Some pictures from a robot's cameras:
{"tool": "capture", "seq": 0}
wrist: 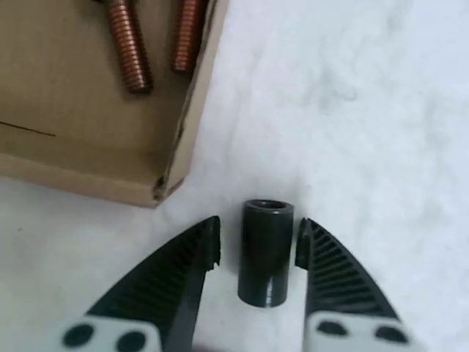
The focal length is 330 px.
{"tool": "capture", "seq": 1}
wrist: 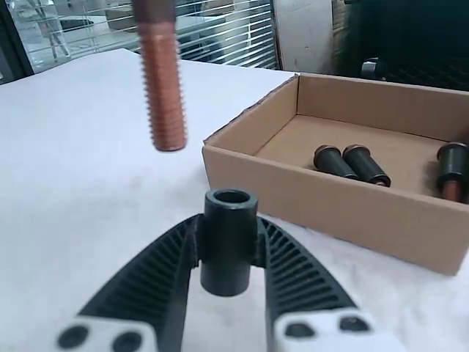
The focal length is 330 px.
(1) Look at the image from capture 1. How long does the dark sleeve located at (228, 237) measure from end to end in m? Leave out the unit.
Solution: 0.040
